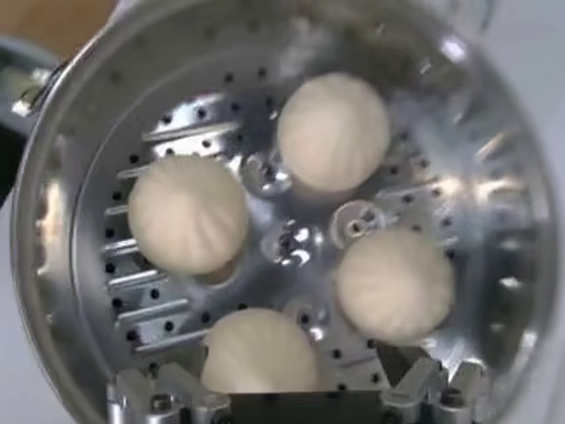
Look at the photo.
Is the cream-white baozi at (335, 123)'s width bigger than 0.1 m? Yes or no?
no
